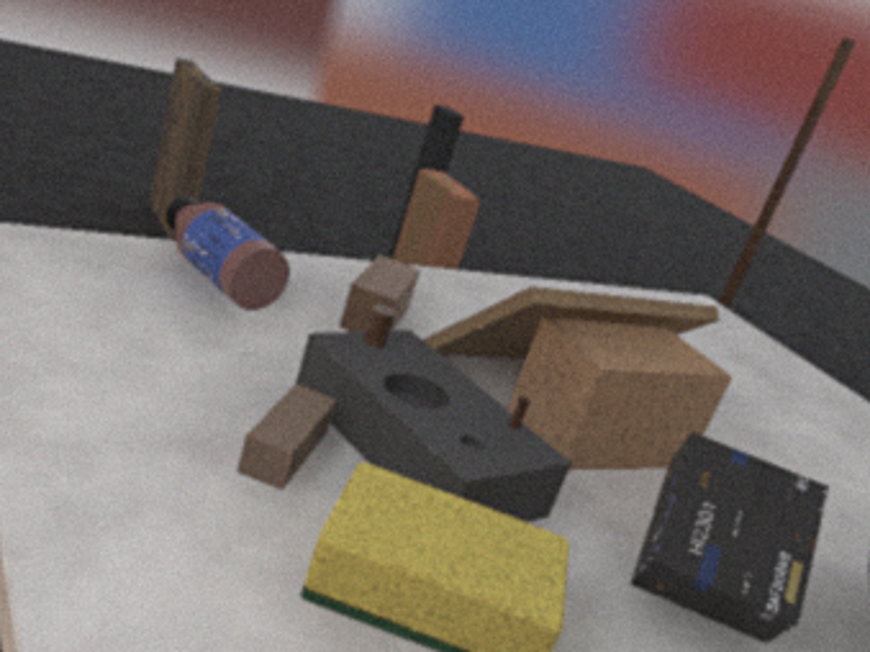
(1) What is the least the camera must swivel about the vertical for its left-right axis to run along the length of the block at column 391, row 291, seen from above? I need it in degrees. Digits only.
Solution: 78
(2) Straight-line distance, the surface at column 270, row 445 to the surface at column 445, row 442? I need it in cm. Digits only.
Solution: 9.4
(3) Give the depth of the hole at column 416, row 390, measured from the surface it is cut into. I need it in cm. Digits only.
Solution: 1.4
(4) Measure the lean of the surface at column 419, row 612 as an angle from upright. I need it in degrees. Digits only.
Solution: 0
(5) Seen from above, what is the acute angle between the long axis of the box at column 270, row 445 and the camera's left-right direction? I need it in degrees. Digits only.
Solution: 77
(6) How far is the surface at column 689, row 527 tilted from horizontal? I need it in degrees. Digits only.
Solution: 37
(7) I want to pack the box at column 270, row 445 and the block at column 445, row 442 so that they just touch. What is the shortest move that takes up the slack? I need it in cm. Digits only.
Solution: 0.9
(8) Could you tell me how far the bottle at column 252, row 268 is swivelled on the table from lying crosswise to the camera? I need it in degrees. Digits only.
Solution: 49
